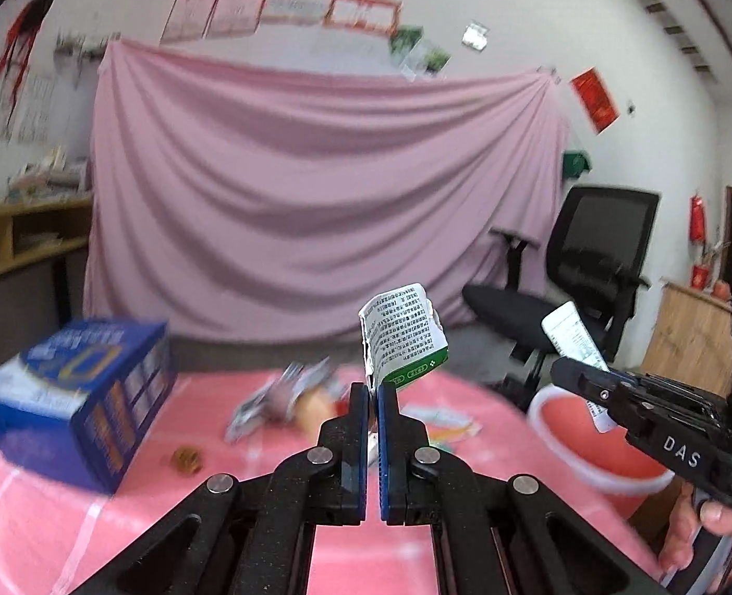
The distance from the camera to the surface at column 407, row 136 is 103 cm.
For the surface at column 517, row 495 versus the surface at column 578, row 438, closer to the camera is the surface at column 517, row 495.
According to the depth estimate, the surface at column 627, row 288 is 63 cm from the camera.
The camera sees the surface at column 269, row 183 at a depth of 96 cm.
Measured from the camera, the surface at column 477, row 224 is 113 cm away.
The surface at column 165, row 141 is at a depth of 82 cm.
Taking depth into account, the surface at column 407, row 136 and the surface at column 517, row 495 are 115 cm apart.
